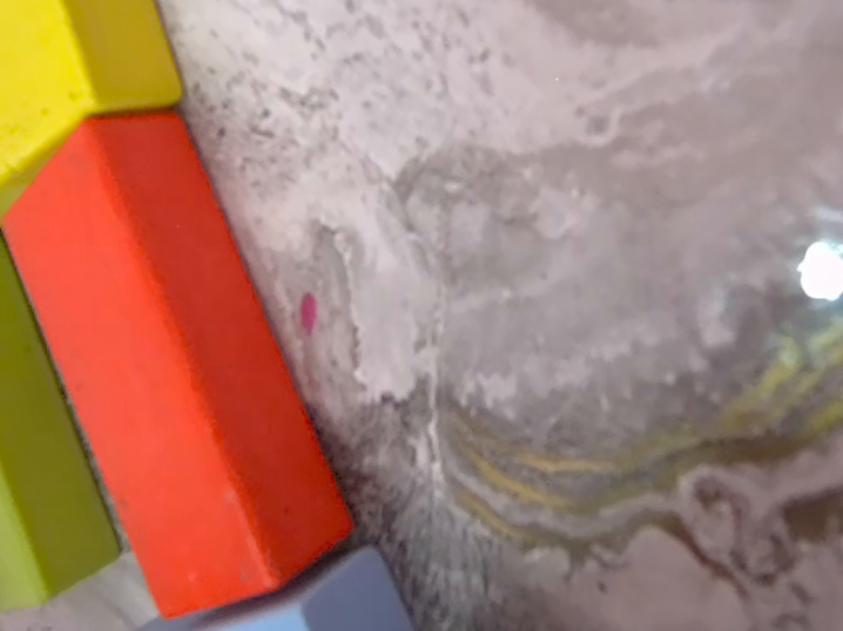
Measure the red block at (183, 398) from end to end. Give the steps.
Physical size ≈ 5.9 cm
Edge pixels: (72, 134), (264, 592)
Size in the image = √((264 − 72)² + (592 − 134)²) = 497 px
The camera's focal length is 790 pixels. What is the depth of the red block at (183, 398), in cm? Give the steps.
Depth = focal length × physical size ÷ size in the image = 790 × 5.9 ÷ 497 = 9.4 cm
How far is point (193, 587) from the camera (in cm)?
10.5
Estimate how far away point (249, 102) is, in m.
0.103
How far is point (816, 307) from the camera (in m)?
0.069
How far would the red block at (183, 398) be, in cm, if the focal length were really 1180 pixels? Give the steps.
Depth = focal length × physical size ÷ size in the image = 1180 × 5.9 ÷ 497 = 14.0 cm
